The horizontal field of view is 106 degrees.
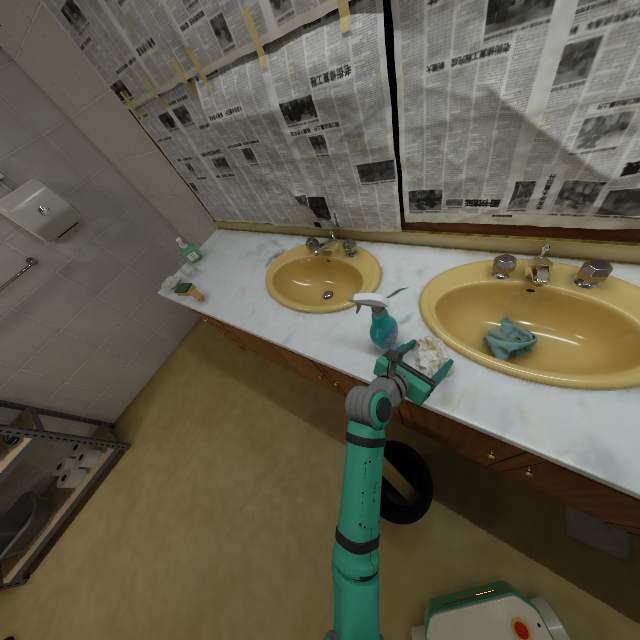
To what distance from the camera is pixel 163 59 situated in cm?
79.1

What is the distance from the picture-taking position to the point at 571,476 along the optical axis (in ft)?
2.011

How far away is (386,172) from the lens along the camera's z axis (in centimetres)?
73.5

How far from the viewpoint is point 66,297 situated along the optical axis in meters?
1.625

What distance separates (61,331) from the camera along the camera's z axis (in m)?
1.647

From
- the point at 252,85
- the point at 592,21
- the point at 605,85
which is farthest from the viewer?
the point at 252,85

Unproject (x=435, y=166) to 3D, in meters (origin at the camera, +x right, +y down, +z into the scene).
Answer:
(0.323, -0.429, 0.671)

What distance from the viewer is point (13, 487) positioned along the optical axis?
1.648m

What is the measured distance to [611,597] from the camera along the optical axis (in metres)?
0.820

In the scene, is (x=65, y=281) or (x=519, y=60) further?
(x=65, y=281)

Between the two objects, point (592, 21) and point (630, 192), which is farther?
point (630, 192)

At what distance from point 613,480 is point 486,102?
787mm

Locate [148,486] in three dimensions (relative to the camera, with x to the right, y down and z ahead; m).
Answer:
(-1.159, 1.125, 1.622)

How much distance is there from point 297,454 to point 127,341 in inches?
66.13

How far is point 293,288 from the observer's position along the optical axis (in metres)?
1.148

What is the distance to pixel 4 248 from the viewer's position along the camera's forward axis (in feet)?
4.499

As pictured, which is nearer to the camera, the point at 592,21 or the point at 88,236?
the point at 592,21

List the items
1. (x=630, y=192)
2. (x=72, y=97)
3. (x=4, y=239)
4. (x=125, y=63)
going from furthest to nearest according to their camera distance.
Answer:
(x=4, y=239)
(x=72, y=97)
(x=125, y=63)
(x=630, y=192)

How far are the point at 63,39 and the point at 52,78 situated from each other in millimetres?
397

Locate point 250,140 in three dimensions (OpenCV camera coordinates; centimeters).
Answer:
(-24.8, -64.1, 85.7)

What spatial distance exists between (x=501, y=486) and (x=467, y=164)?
1.285 meters

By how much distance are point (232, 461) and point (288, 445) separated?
392mm

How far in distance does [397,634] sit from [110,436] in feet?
7.041
